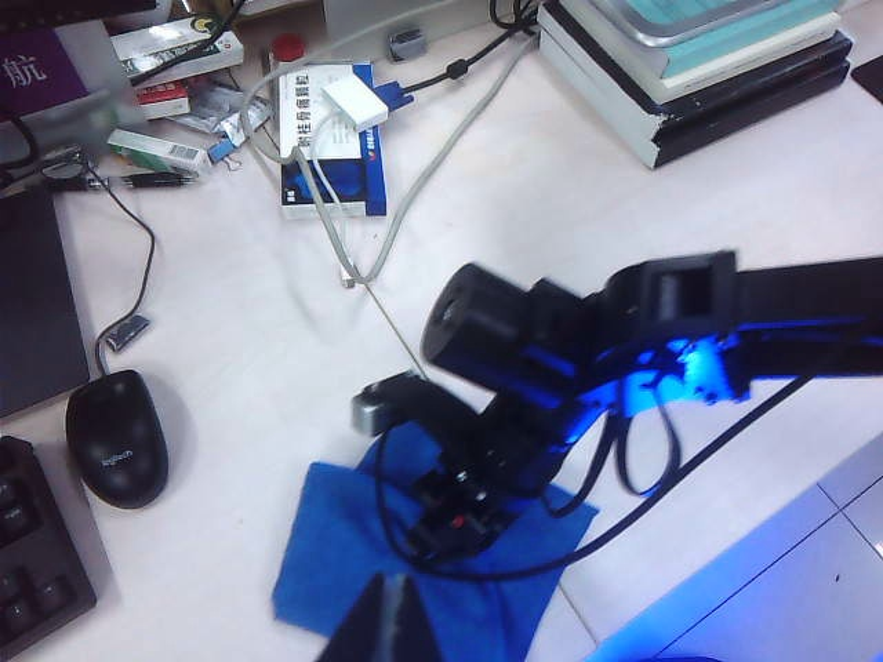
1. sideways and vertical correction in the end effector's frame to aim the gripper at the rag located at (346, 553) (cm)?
left by 6.7 cm, down by 26.8 cm
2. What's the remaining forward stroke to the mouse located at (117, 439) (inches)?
approx. 11.6 in
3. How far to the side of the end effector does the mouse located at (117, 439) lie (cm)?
left by 23.7 cm
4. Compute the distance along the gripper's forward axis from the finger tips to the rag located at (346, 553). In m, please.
approx. 0.243 m
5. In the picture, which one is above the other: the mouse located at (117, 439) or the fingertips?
the mouse located at (117, 439)
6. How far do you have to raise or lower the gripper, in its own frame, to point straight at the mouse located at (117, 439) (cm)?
down by 20.9 cm
